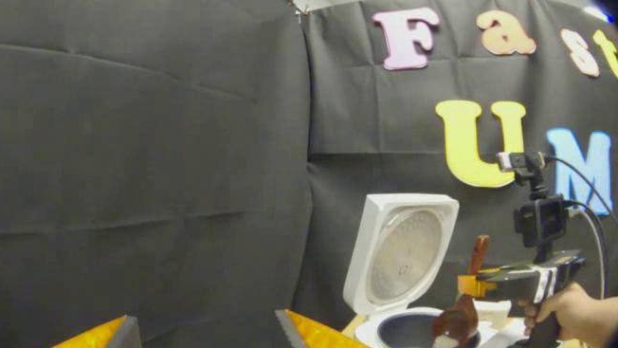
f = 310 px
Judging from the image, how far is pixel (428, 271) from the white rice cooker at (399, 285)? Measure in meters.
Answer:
0.090m or so.
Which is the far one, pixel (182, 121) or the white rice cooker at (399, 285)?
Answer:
Pixel (182, 121) is more distant.
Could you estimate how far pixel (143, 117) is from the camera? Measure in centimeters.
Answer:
I'd say 61.4cm.
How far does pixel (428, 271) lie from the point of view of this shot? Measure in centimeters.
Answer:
Looks like 62.1cm.
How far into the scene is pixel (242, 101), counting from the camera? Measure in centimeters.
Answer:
That's 94.1cm.
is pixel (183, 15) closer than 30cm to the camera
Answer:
no
